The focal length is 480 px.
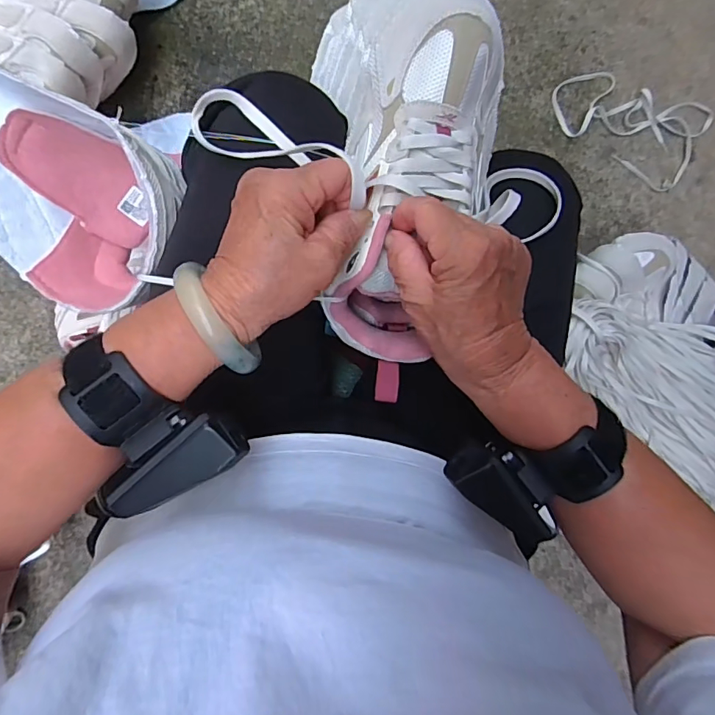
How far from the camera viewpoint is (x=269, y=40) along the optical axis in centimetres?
71.7

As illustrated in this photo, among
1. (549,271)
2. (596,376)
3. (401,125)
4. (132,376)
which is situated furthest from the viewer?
(596,376)

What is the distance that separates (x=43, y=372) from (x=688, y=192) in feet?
3.232

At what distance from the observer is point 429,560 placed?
0.814 feet

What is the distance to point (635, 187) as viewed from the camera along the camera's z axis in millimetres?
811

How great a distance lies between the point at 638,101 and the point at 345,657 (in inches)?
36.41

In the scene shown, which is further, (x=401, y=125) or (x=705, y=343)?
(x=705, y=343)

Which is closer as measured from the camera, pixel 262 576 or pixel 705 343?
pixel 262 576

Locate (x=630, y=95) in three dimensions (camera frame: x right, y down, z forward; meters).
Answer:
(0.462, -0.446, 0.775)

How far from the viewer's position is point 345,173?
0.255 meters

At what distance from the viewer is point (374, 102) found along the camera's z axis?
0.304 meters

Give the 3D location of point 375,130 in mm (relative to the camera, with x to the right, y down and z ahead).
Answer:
(12, -150, 304)

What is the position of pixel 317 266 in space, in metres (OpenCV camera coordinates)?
(-0.020, -0.048, 0.241)

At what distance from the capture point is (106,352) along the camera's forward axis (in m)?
0.232

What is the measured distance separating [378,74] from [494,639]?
0.322 m

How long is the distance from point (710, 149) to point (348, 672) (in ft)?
3.313

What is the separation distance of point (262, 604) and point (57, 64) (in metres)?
0.650

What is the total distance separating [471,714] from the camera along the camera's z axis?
7.92 inches

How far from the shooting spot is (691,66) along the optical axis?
2.557ft

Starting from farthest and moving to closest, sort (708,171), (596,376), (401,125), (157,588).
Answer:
(708,171)
(596,376)
(401,125)
(157,588)

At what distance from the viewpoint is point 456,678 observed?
0.210 m

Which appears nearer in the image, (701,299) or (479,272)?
(479,272)

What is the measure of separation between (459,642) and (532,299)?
303 mm
